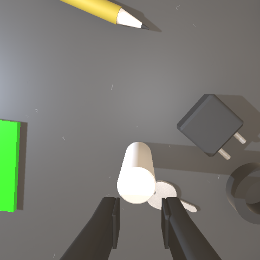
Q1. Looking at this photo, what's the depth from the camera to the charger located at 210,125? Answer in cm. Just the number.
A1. 16.5

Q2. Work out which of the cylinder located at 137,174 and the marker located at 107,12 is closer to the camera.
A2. cylinder

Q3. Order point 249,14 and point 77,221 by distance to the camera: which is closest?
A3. point 249,14

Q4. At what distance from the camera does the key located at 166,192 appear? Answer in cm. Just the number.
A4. 19.6

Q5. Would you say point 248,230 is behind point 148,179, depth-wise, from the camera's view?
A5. yes

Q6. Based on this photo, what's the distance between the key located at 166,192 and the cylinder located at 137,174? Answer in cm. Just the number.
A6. 8.4

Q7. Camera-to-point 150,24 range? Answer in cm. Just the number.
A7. 17.6

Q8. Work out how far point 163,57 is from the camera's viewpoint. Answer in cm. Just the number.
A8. 18.0

